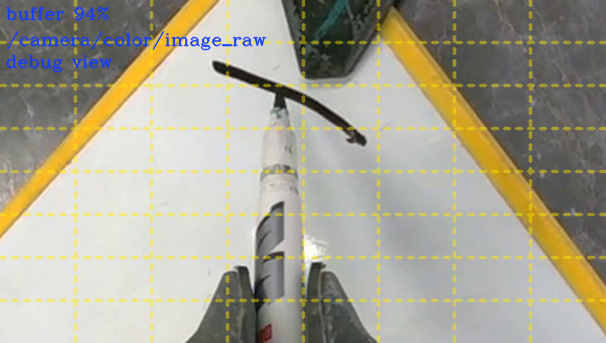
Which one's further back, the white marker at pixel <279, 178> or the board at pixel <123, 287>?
the board
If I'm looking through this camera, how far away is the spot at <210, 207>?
~218 mm
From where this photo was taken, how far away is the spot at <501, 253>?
~181 mm
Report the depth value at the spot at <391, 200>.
~191 mm
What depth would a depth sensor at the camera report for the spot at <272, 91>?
~197 mm
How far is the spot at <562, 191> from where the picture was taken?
~399 mm
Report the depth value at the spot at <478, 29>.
~415 mm
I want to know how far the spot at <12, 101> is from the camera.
~378 mm
